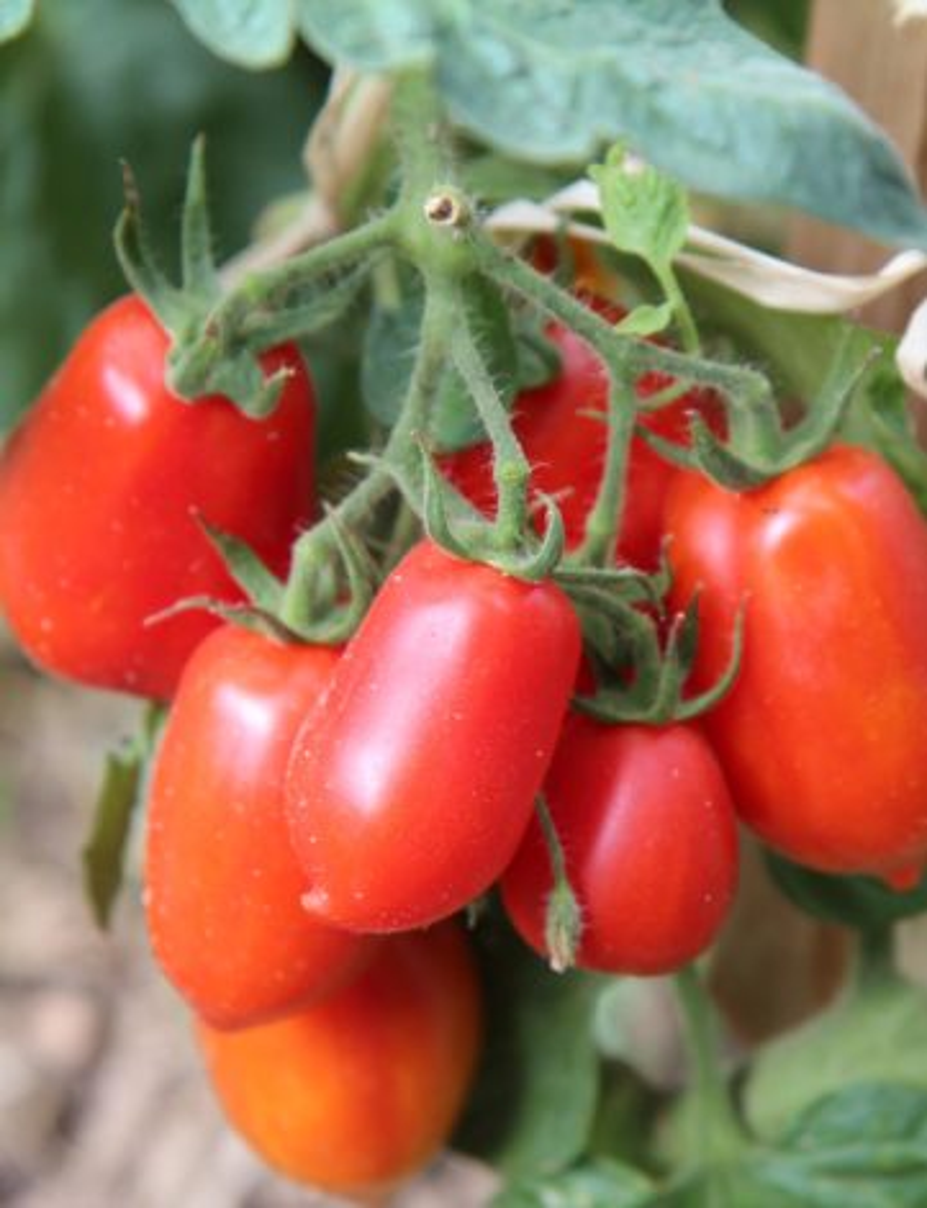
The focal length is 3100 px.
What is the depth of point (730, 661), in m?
0.456
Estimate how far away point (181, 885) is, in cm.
47.0
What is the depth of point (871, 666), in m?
0.452
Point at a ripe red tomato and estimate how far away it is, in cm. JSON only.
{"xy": [240, 836], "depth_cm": 46.1}
